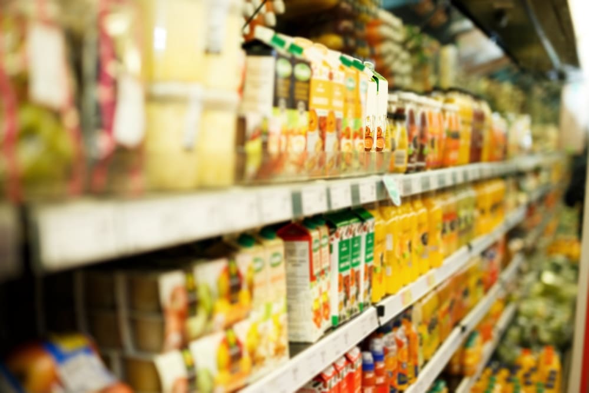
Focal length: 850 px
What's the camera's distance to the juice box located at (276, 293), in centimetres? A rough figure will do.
Around 145 centimetres

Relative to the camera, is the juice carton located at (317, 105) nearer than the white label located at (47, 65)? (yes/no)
No

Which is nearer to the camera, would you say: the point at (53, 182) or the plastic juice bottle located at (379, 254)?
The point at (53, 182)

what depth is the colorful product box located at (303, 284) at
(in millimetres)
Around 1559 millimetres

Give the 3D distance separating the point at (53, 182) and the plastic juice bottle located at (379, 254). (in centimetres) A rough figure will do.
Around 101 centimetres

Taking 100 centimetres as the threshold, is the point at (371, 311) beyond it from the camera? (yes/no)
Yes

